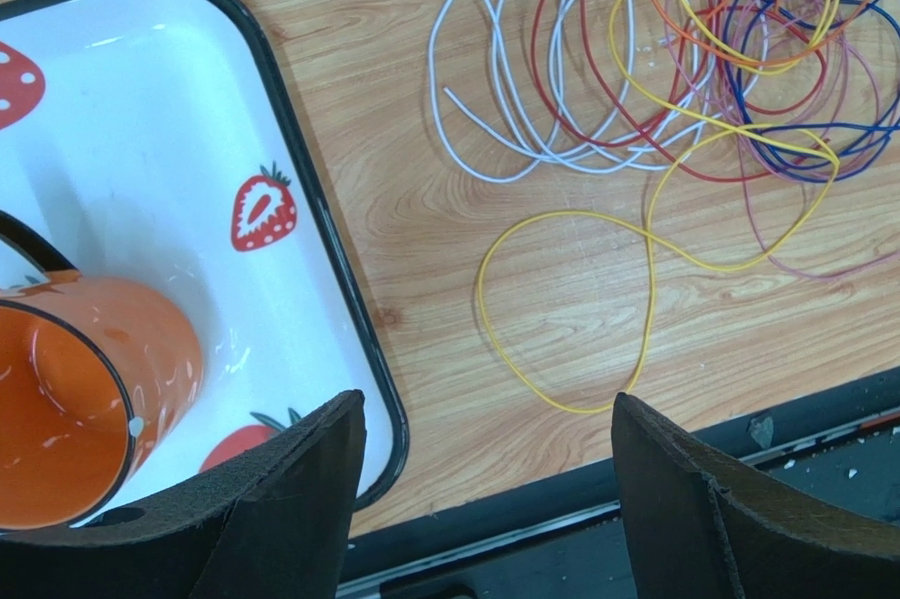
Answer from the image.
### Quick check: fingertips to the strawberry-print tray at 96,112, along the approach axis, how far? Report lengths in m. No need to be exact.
That'd be 0.16 m.

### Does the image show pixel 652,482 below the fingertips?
Yes.

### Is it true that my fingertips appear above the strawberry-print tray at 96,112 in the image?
No.

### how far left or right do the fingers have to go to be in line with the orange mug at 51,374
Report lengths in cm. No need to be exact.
About 21 cm to the left.

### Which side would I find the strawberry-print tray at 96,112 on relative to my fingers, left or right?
That's left.

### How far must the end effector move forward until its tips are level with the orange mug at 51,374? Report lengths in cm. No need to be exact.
8 cm ahead.

